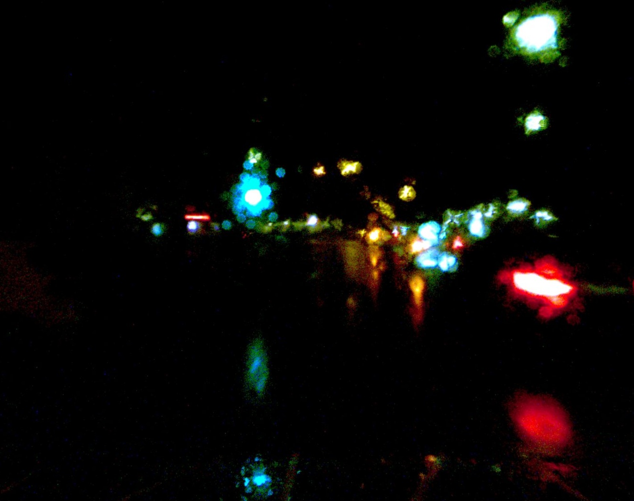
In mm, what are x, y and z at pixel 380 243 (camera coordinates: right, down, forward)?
(3821, -482, 26491)

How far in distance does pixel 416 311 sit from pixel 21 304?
6.50 m

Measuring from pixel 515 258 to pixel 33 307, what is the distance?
19.1 feet

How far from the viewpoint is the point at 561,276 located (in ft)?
15.5

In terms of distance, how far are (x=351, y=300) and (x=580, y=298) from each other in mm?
5393

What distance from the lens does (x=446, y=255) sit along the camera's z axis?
1544 centimetres

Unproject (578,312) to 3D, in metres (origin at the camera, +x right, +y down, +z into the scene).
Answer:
(2.72, 0.64, 4.70)

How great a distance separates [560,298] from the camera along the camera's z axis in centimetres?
467

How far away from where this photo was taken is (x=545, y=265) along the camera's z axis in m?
4.93

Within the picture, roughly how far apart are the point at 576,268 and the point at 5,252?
585cm

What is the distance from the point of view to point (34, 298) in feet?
13.4

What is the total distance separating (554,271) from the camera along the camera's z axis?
15.8 feet

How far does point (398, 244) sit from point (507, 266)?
20625 mm

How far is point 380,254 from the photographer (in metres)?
26.6

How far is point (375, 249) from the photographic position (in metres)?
26.5

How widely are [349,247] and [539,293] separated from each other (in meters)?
24.1

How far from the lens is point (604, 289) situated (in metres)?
4.64

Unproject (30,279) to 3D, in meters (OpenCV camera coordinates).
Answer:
(-2.75, 0.28, 4.09)
